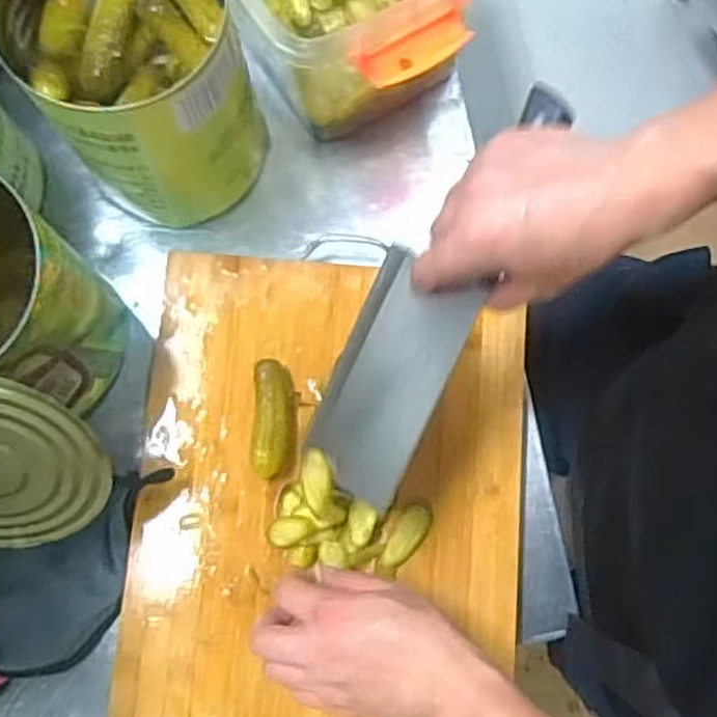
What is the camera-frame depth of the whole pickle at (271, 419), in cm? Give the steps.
Edge pixels: (274, 359), (270, 481)
Physical span across the view ≈ 9.5 cm
Span in pixels = √((274 - 270)² + (481 - 359)²) = 122 px
Focal length ≈ 790 px
Depth = focal length × physical span / span in pixels = 790 × 9.5 / 122 = 61.5 cm
